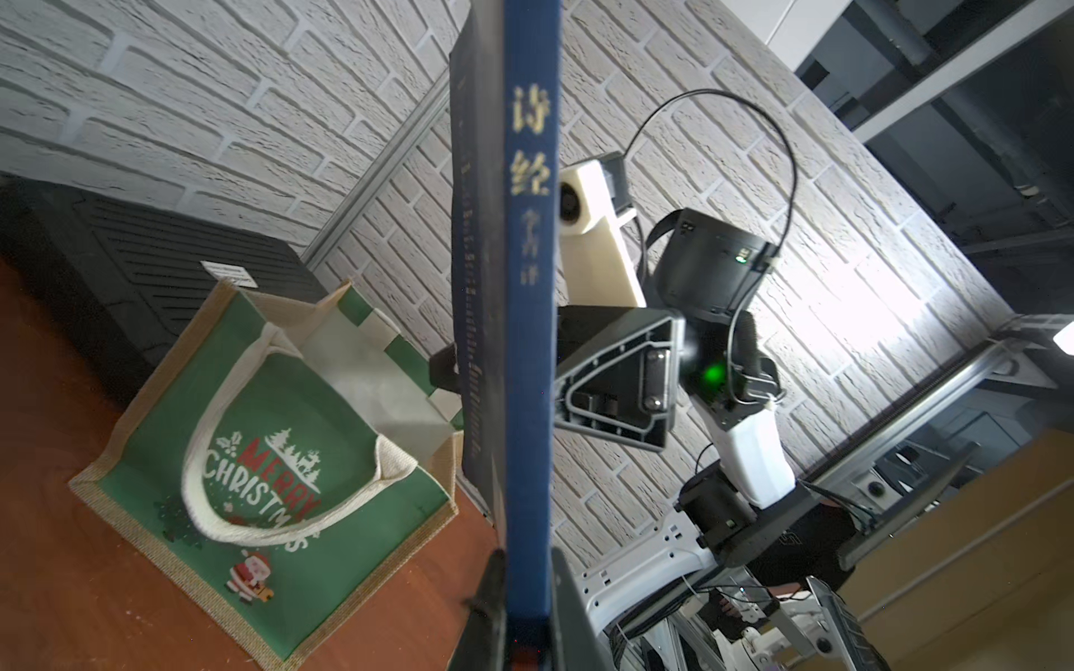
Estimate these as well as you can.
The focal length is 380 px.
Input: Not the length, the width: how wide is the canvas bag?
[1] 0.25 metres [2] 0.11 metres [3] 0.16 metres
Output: 1
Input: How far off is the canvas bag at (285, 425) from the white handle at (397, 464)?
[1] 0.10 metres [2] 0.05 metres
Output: 1
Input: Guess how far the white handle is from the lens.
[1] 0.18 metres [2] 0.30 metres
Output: 2
